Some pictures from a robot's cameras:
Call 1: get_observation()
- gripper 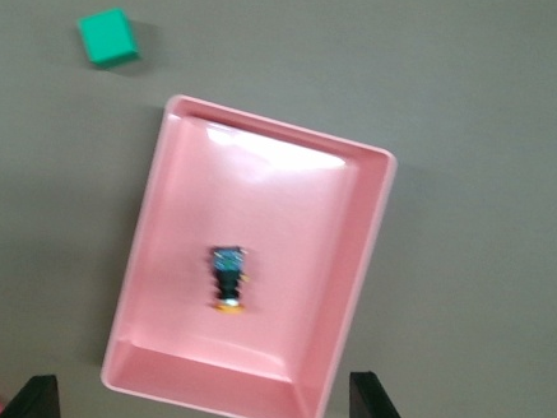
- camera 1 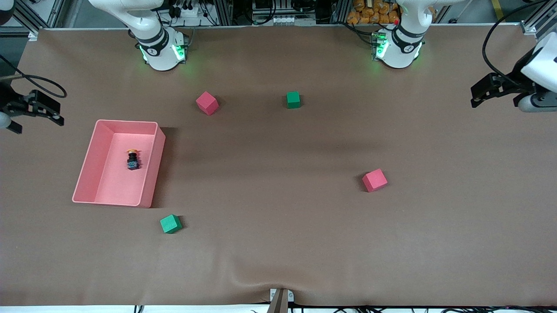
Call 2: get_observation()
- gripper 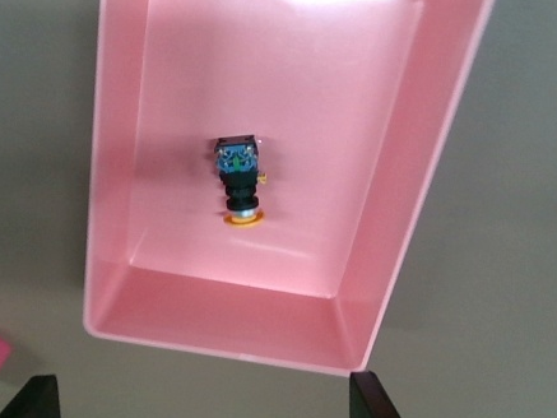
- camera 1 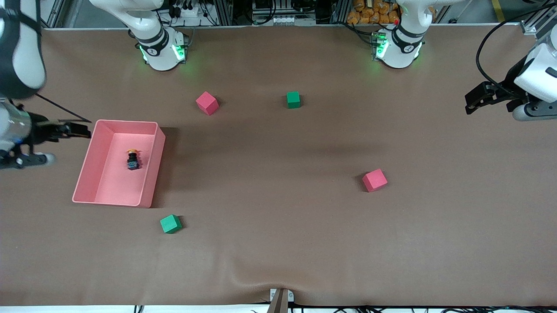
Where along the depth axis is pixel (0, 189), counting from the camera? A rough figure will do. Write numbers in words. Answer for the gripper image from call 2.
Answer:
Four hundred fifty-two millimetres
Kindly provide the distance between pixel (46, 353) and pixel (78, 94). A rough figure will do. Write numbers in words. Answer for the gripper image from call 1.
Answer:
Three hundred twenty-six millimetres
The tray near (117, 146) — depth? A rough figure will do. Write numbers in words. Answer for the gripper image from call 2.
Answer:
Three hundred ninety millimetres
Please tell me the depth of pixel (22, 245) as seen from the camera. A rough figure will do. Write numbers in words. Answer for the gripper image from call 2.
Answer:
Four hundred seventy-eight millimetres
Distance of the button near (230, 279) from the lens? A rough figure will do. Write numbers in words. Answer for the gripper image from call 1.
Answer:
Five hundred eighty-four millimetres
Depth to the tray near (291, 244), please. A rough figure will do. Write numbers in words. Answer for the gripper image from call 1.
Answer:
Six hundred twenty-two millimetres
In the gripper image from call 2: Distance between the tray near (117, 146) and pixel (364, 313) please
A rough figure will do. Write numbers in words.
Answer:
Two hundred fifty-two millimetres
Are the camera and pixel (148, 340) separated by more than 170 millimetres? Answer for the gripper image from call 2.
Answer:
Yes
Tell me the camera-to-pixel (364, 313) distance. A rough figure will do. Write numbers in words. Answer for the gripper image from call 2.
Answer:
Four hundred thirty-seven millimetres
